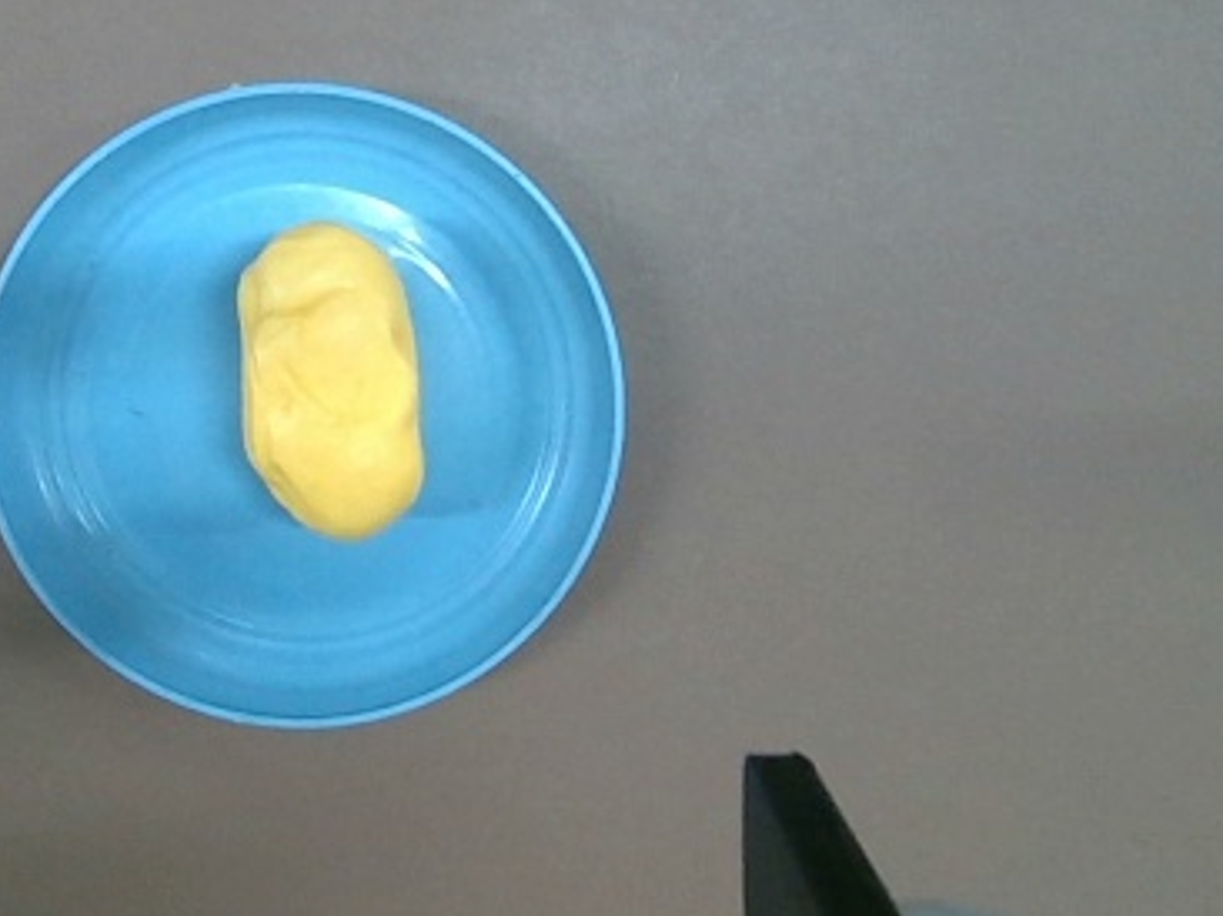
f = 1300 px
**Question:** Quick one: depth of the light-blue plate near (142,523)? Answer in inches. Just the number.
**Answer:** 16.1

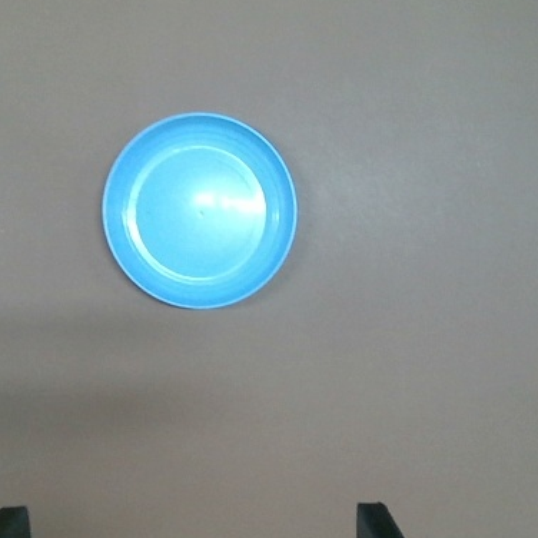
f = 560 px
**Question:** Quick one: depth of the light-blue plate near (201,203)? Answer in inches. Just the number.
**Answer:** 22.7

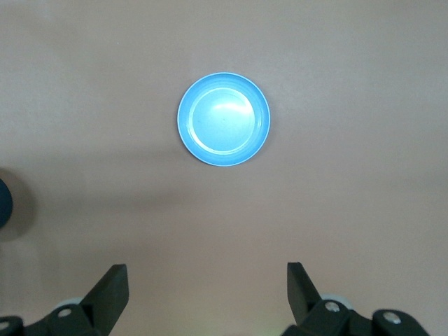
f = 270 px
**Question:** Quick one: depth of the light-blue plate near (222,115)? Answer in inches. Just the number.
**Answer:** 23.1

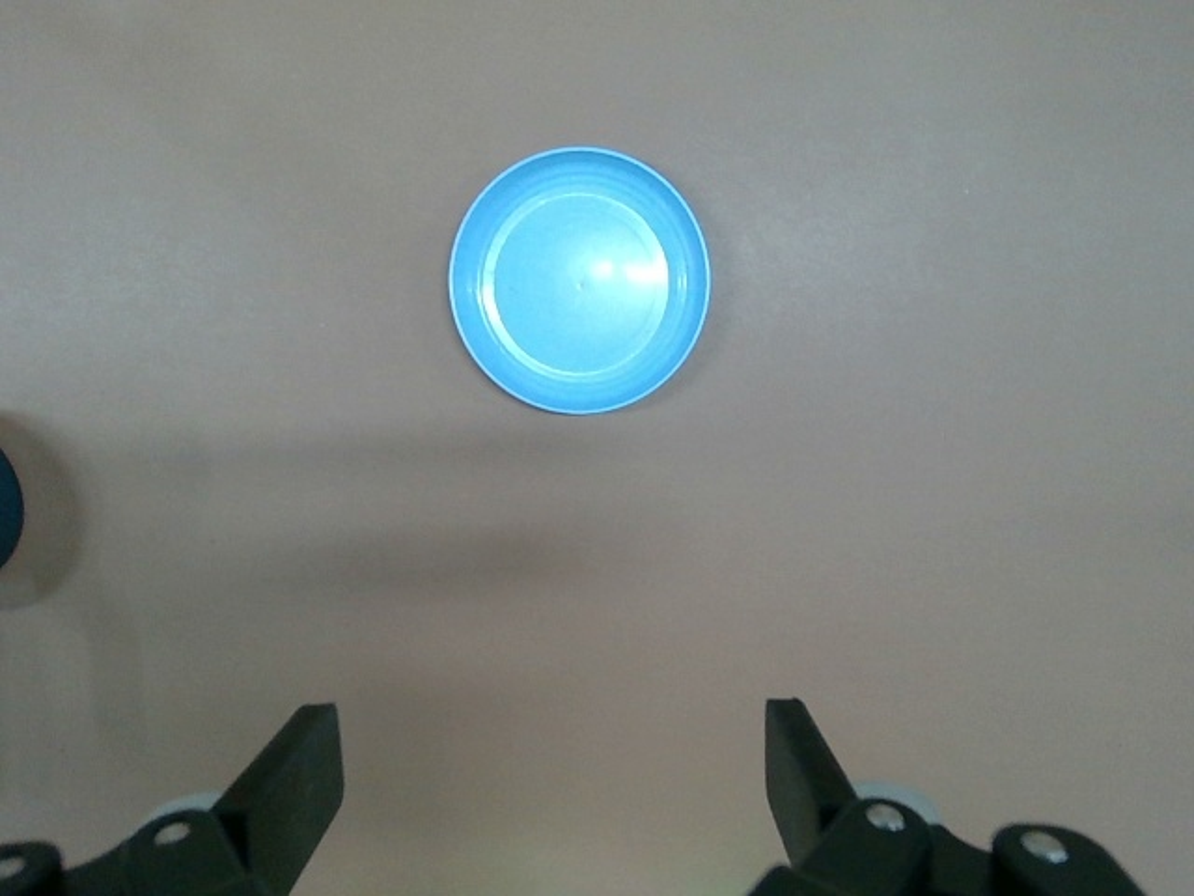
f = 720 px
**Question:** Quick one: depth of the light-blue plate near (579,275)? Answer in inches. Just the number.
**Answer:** 21.9

